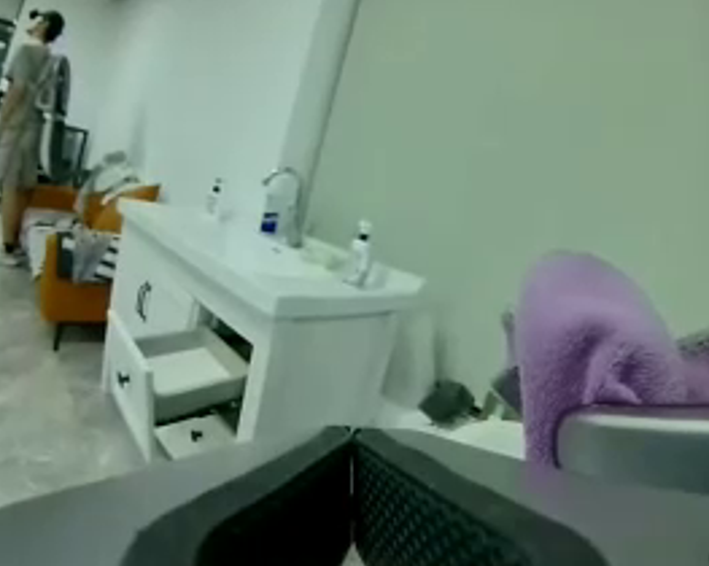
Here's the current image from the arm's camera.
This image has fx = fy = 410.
Q: Figure out whether the plush at pixel x=626, y=346 or the open drawer at pixel x=187, y=370 is nearer the camera.
A: The plush, by the look of it.
Q: From the camera, how far is pixel x=594, y=152?
A: Roughly 3.1 ft.
Q: depth from camera for pixel x=438, y=222
A: 4.2 ft from the camera.
Q: What depth would a depth sensor at the camera report for pixel x=575, y=268?
A: Close to 0.5 ft.
Q: Given pixel x=262, y=233 and pixel x=14, y=82, return the one closer to the camera.
A: Pixel x=262, y=233 is in front.
Q: distance camera pixel x=273, y=184
A: Somewhere near 4.5 ft.
Q: What distance separates pixel x=195, y=222 from the camera?
A: Approximately 4.6 ft.
Q: Measure how far pixel x=273, y=184 and the open drawer at pixel x=187, y=370 are from each other.
A: About 2.3 ft, straight-line.
